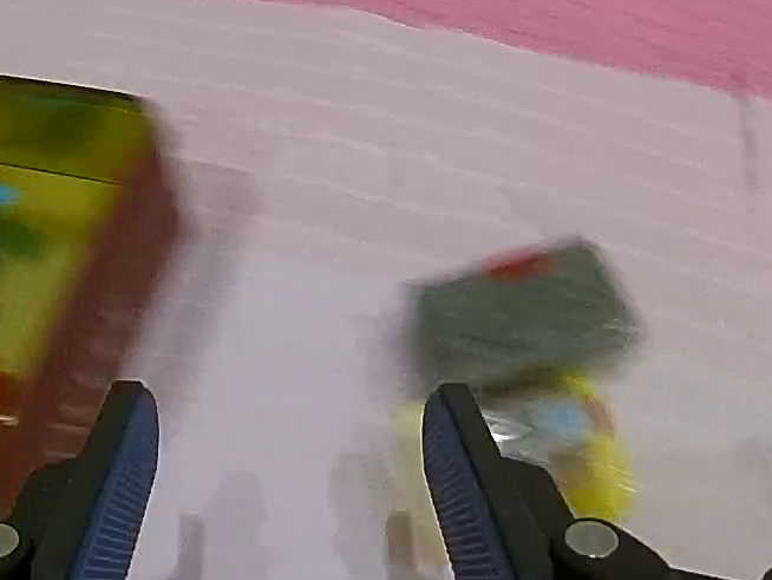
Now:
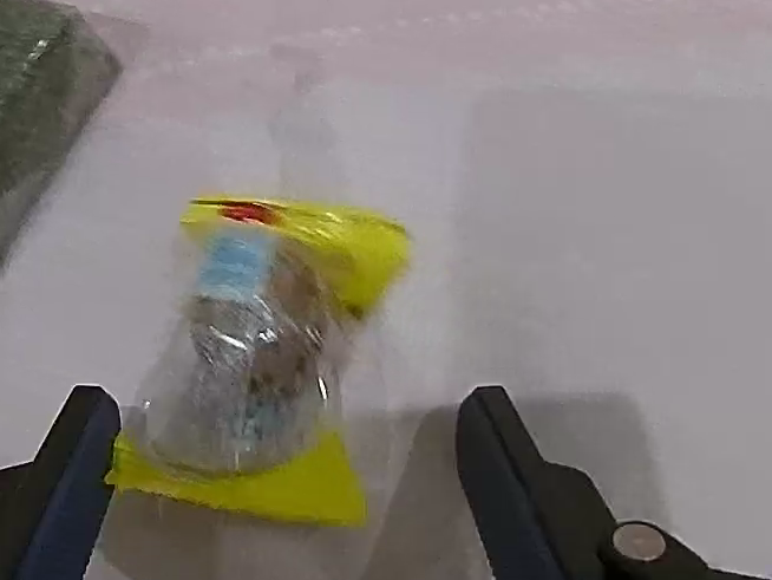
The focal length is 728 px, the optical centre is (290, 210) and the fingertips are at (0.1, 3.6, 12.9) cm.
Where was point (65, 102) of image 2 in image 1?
[602, 357]
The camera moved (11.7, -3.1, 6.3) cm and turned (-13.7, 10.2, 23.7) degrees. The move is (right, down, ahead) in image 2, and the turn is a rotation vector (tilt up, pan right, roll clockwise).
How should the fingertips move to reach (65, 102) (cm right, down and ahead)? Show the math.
Match in image 1: (602, 357)
Lens distortion: too large to triangulate
Depth by eye ~ 16.0 cm
Right of the camera ~ -5.1 cm
Down from the camera ~ -2.5 cm
From the fingertips = (right, down, depth) - fingertips = (-5.1, -2.5, 16.0) - (0.1, 3.6, 12.9) = (-5.2, -6.1, 3.1) cm
Between the fingers? no
